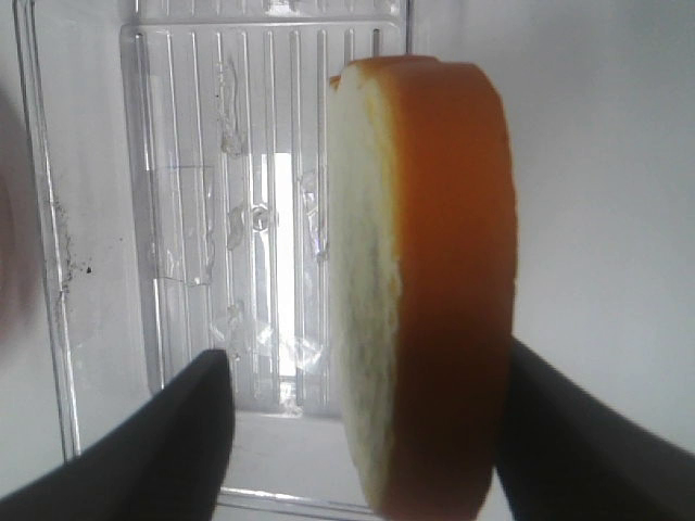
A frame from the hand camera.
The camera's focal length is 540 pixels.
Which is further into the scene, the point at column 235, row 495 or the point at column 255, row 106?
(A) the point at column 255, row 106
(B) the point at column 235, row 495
(B)
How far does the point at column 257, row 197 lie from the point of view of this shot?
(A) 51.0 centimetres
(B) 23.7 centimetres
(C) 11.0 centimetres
(B)
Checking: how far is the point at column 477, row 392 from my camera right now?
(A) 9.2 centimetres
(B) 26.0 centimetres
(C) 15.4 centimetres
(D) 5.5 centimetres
(A)
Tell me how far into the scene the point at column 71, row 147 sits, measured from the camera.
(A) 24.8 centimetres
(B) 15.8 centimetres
(A)
